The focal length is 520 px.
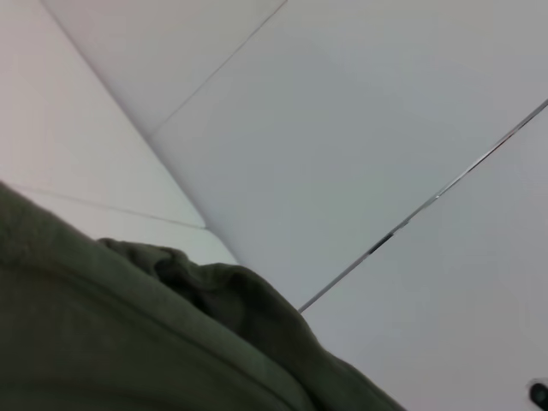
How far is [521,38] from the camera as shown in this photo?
2.236 feet

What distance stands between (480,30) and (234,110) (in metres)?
0.36

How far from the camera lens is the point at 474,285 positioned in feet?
2.21

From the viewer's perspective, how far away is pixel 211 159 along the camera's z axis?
2.671 feet

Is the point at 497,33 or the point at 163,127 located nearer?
the point at 497,33

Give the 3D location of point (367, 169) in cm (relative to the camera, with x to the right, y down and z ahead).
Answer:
(14.0, -5.6, 73.2)

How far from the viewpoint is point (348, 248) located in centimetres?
73.1

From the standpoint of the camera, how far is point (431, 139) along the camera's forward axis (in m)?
0.71

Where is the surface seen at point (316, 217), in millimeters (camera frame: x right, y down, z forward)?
(69, 12, 750)

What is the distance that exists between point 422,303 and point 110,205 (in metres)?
0.41

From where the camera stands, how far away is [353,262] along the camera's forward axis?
727 millimetres

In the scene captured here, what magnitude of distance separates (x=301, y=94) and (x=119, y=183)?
0.998 feet

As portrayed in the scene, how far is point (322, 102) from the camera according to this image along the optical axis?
2.504 ft

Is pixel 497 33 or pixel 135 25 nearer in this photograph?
pixel 497 33

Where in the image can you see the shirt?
(102, 343)

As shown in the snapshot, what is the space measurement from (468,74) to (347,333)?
38.4cm

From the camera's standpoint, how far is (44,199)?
1.523 ft
